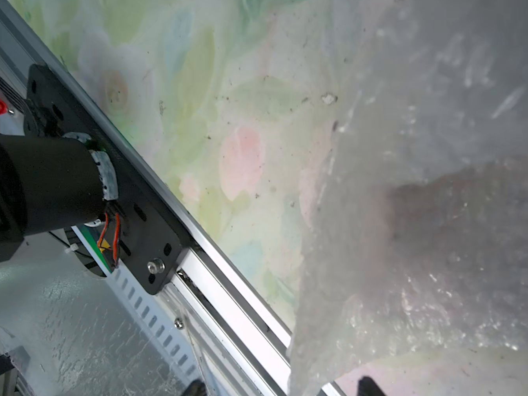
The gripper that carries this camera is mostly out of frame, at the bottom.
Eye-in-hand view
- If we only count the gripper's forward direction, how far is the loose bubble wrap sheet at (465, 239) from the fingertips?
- That'd be 46 mm.
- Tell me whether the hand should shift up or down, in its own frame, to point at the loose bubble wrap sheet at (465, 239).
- Shift up.
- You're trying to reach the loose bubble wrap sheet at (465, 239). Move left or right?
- Looks like right.
